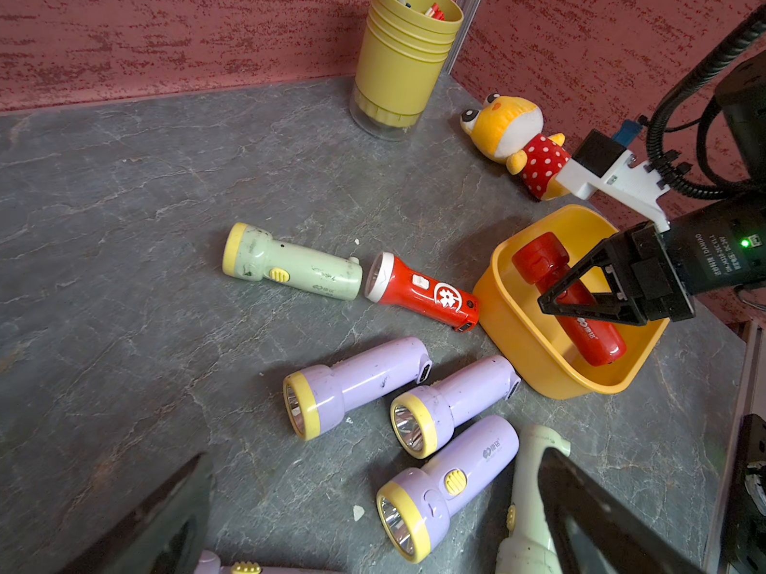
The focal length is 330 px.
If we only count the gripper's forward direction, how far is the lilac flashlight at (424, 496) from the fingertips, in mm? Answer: 68 mm.
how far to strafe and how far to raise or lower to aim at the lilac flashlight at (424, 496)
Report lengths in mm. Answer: 31 mm right / 125 mm down.
